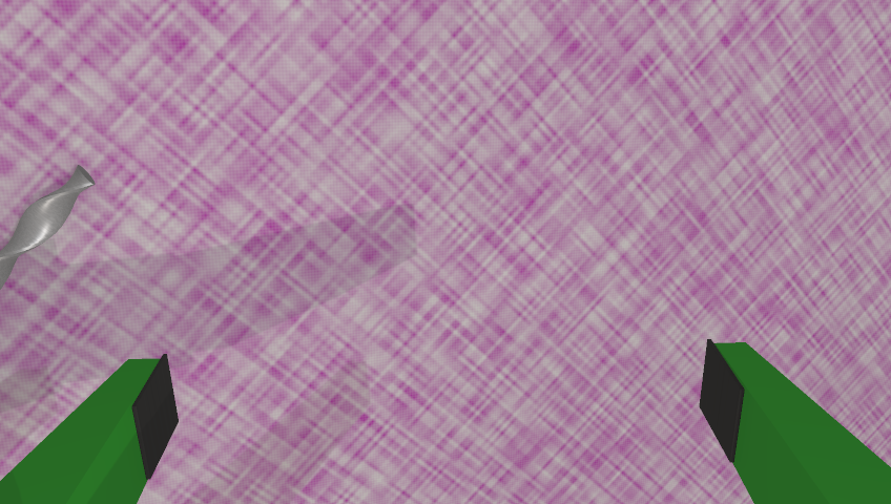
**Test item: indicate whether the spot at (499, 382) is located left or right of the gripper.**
Right.

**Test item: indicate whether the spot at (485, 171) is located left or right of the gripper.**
Right.

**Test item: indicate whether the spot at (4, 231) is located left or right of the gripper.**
Left.

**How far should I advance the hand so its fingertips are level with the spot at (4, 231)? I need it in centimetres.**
6.4 centimetres.

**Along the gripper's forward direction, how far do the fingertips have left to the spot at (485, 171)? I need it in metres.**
0.098 metres.

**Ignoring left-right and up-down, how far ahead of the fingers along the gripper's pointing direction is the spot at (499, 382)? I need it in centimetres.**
9.5 centimetres.

